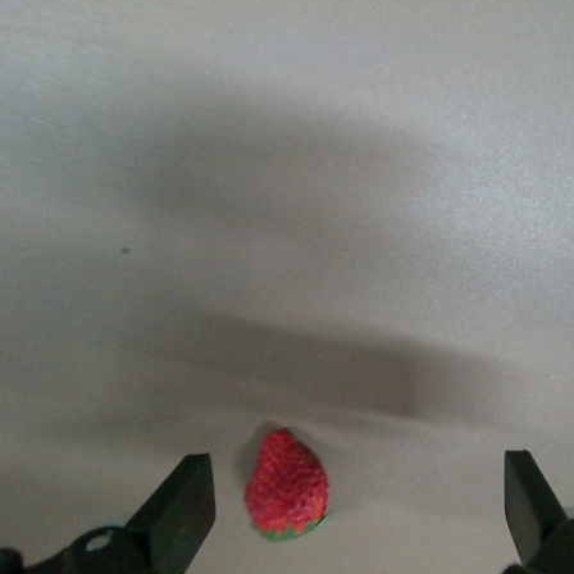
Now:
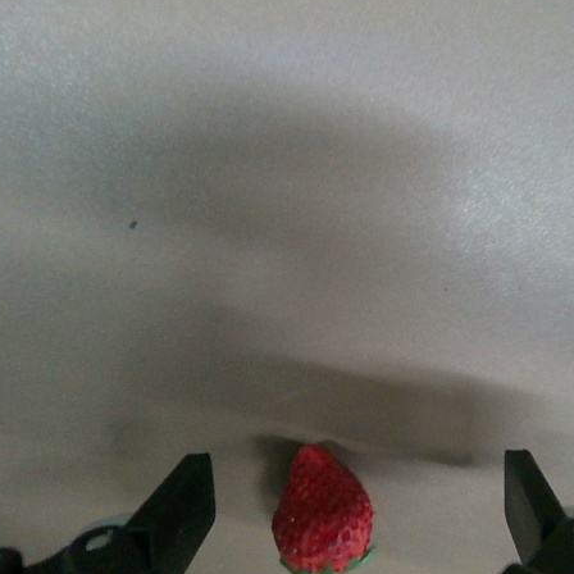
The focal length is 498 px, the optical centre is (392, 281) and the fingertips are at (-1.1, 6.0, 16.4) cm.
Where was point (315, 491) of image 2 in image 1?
[279, 466]
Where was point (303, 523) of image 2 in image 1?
[268, 492]
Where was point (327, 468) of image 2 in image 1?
[289, 448]
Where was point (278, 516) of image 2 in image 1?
[250, 487]
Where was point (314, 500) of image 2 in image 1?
[278, 474]
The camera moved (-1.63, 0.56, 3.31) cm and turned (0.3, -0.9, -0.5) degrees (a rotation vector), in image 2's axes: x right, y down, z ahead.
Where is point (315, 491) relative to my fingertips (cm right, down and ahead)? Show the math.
In image 1: (279, 466)
Lens distortion: small
Corrected for the turn = (279, 466) rotated by (-0.3, 0.9, 0.5) degrees = (285, 467)
Disparity in x = 285 - 315 = -30 px
Pixels from centre = 285 - 392 = -107 px
Depth = (focal length · move right - pixels from centre · move ahead) / disparity = (498 · (-1.63) - (-107) · 3.31) / (-30) = (-811.74 - (-354.17)) / (-30) = -457.57 / (-30) = 15.3 cm
Right of the camera = (x - centre x) · depth / focal length = (315 - 392) · 15.3 / 498 = -2.4 cm
Down from the camera = (y - centre y) · depth / focal length = (491 - 281) · 15.3 / 498 = 6.5 cm
Offset = (right, down, depth) - fingertips = (-2.4, 6.5, 15.3) - (-1.1, 6.0, 16.4) = (-1.3, 0.5, -1.1) cm
If I closed now, would that point be between the fingertips? yes
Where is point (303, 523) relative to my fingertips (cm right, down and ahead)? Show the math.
In image 1: (268, 492)
Lens distortion: small
Corrected for the turn = (268, 492) rotated by (-0.3, 0.9, 0.5) degrees = (274, 493)
Disparity in y = 493 - 523 = -30 px
Pixels from centre = 493 - 281 = 212 px
Depth = (focal length · move down - pixels from centre · move ahead) / disparity = (498 · 0.56 - 212 · 3.31) / (-30) = (278.88 - 701.72) / (-30) = -422.84 / (-30) = 14.1 cm
Right of the camera = (x - centre x) · depth / focal length = (303 - 392) · 14.1 / 498 = -2.5 cm
Down from the camera = (y - centre y) · depth / focal length = (523 - 281) · 14.1 / 498 = 6.9 cm
Offset = (right, down, depth) - fingertips = (-2.5, 6.9, 14.1) - (-1.1, 6.0, 16.4) = (-1.4, 0.9, -2.3) cm
If I closed now, would that point be between the fingertips? yes
